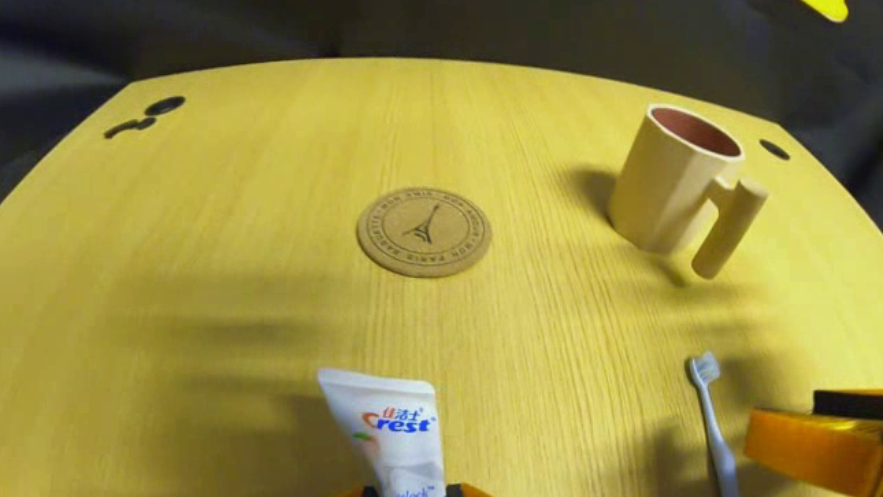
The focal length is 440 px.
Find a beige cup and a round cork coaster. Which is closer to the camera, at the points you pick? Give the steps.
Beige cup: pixel (687, 158), depth: about 22.0 cm
Round cork coaster: pixel (420, 226), depth: about 30.3 cm
Depths: 22.0 < 30.3
Closer: beige cup
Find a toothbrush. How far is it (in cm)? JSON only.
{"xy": [707, 370], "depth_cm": 23.3}
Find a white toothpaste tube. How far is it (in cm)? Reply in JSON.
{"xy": [384, 407], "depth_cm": 13.8}
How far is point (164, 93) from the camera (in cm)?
44.1
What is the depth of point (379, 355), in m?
0.240
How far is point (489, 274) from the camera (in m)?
0.282
